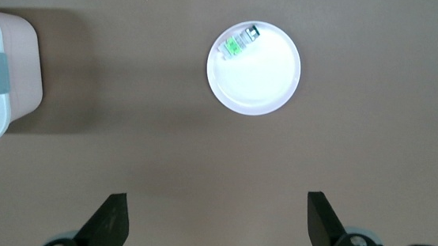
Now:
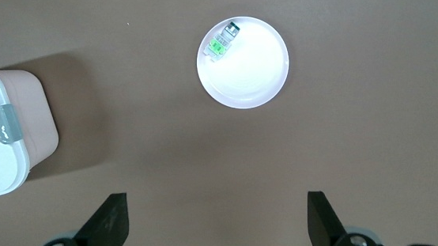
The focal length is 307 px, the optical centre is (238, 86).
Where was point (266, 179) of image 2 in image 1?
[246, 186]
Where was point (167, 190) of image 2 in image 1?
[144, 175]
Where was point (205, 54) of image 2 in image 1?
[219, 51]
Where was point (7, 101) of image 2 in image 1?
[1, 49]
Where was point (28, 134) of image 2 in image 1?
[14, 88]
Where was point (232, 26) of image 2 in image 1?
[254, 30]
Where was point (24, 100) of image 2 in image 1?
[17, 51]
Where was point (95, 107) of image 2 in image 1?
[89, 74]
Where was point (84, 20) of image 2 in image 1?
out of view
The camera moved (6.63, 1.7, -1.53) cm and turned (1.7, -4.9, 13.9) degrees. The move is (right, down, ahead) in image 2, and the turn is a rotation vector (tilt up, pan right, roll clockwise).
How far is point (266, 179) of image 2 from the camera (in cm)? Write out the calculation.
Same point in image 1: (246, 186)
Lens distortion: small
Without the rotation = (246, 186) rotated by (-1.7, 4.9, -13.9) degrees = (298, 189)
Disparity in x = 298 - 266 = 32 px
Pixels from centre = 298 - 238 = 60 px
Depth = (focal length * move right - pixels from centre * move ahead) / disparity = (307 * 6.63 - 60 * (-1.53)) / 32 = (2035.41 - (-91.8)) / 32 = 2127.21 / 32 = 66.5 cm
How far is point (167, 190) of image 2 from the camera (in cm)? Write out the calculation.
Same point in image 1: (144, 175)
Lens distortion: small
Without the rotation = (144, 175) rotated by (-1.7, 4.9, -13.9) degrees = (196, 200)
Disparity in x = 196 - 167 = 29 px
Pixels from centre = 196 - 238 = -42 px
Depth = (focal length * move right - pixels from centre * move ahead) / disparity = (307 * 6.63 - (-42) * (-1.53)) / 29 = (2035.41 - 64.26) / 29 = 1971.15 / 29 = 68.0 cm
